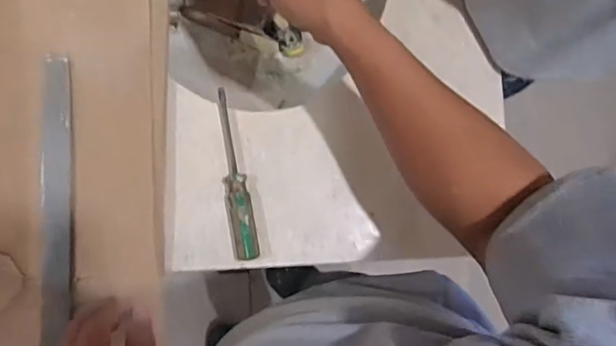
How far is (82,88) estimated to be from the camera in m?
0.569

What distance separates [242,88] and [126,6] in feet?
0.575

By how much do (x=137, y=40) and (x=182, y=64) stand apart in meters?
0.131

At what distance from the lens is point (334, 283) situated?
599 millimetres

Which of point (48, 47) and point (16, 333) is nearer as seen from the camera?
point (48, 47)

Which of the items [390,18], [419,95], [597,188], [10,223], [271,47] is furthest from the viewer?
[271,47]

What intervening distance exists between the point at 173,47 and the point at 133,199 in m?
0.244

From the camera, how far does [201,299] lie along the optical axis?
4.469ft

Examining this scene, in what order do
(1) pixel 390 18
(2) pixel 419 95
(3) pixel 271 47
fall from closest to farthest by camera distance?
(2) pixel 419 95, (1) pixel 390 18, (3) pixel 271 47

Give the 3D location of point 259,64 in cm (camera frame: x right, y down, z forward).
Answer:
(-6.4, -14.3, 72.3)

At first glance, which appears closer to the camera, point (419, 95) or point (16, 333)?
point (419, 95)

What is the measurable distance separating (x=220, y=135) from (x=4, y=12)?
0.251 metres

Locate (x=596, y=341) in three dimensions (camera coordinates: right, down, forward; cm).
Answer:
(11.8, 6.9, 22.4)

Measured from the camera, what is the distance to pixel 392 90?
1.468ft

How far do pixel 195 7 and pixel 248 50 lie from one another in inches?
3.50

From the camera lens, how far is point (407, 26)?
61.1 cm

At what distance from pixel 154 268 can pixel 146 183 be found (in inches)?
3.39

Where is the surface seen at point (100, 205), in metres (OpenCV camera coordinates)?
(-0.211, 0.033, 0.559)

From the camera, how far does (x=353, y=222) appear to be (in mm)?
588

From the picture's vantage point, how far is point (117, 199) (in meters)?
0.557

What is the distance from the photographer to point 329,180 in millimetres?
595

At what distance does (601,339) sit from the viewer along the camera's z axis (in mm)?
225
